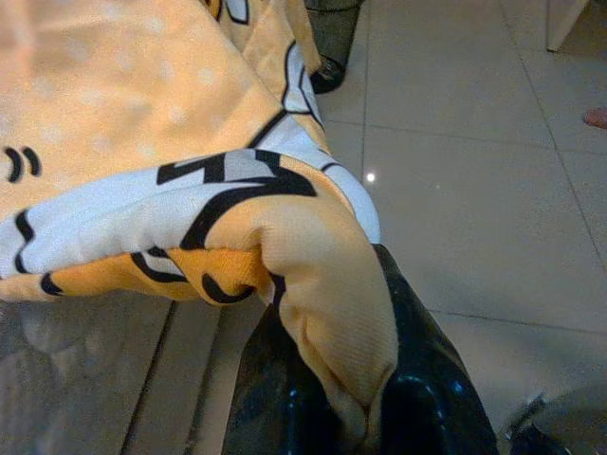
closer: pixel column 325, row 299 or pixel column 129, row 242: Pixel column 325, row 299.
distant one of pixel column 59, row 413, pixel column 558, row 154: Pixel column 558, row 154.
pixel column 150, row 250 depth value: 3.4 in.
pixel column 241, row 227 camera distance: 2.5 in.
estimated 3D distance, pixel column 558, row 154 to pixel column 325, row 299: 46.4 in.
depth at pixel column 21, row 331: 8.5 in.
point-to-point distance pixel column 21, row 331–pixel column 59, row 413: 3.0 in.
